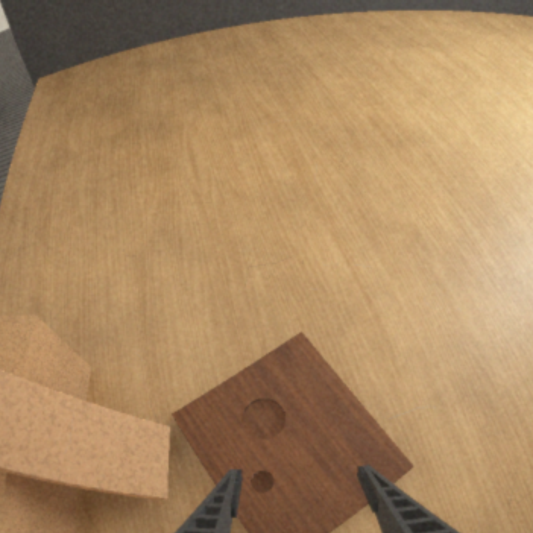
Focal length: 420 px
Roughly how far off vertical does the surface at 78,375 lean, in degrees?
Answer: 0 deg
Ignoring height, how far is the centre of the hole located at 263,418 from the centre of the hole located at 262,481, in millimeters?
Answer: 35 mm
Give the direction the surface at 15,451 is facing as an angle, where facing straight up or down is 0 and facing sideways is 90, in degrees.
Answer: 58 deg
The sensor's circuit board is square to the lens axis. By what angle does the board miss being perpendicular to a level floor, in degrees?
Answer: 55 deg
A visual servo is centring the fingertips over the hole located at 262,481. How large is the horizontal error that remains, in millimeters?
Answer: 19 mm
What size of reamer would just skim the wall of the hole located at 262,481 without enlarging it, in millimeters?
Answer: 12 mm
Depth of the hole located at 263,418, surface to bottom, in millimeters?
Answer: 4 mm
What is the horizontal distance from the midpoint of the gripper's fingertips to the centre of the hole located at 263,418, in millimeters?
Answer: 41 mm
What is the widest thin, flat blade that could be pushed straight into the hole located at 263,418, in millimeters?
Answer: 24 mm
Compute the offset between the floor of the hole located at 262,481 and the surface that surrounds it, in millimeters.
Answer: 5 mm
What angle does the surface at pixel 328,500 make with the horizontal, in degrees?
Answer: 0 deg
